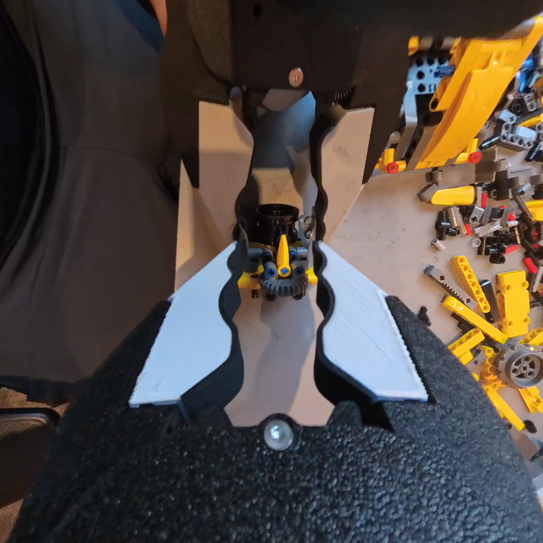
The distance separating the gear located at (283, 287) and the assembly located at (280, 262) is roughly 0.6 in.
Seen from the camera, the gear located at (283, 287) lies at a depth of 5.7 in.
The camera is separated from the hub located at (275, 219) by 6.3 in.
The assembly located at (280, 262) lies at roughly 5.8 in from the camera.
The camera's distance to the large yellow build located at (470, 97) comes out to 5.4 in.
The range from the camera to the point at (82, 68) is 9.7 in.
